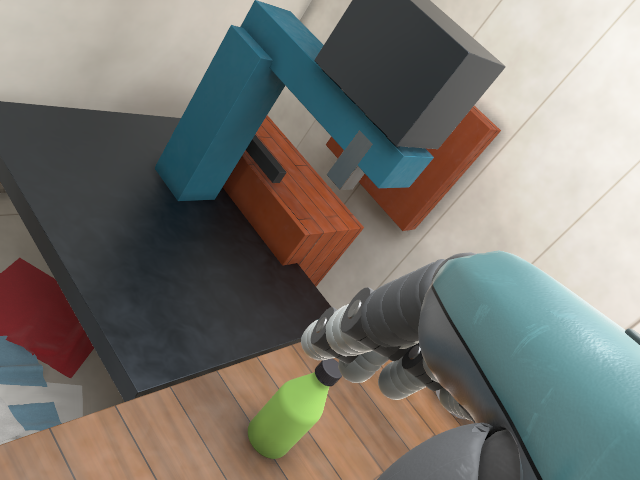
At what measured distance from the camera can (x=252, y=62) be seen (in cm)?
138.4

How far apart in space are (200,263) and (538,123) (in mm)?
1025

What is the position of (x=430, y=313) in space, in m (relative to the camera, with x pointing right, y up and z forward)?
(0.024, -0.016, 0.131)

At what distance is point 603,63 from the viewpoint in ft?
5.27

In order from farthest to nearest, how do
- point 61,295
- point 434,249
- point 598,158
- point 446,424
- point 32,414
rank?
point 434,249
point 61,295
point 598,158
point 32,414
point 446,424

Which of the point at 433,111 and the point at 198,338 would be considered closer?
the point at 433,111

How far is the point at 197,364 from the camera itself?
122.5 centimetres

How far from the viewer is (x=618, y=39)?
158.0 centimetres

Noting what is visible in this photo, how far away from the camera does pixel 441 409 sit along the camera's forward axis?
3.911 feet

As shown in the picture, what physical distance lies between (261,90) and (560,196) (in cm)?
88.7

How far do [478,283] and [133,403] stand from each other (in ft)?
2.55

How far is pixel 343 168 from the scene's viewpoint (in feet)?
4.28

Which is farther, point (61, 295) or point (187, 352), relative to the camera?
point (61, 295)

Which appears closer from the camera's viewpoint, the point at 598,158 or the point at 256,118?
the point at 256,118

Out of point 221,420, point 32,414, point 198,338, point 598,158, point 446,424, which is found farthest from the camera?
point 598,158

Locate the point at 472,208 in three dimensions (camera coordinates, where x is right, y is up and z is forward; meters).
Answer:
(0.470, 0.097, 1.866)

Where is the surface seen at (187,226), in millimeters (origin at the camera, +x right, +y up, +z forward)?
(-336, 34, 1533)

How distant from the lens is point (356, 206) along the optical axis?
6.985 feet

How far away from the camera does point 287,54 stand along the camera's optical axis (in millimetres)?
1370

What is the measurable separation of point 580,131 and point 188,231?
108.8 centimetres

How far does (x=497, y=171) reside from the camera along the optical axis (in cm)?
180.8

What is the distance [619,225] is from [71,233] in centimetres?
137.0

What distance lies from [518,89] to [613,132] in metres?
0.29
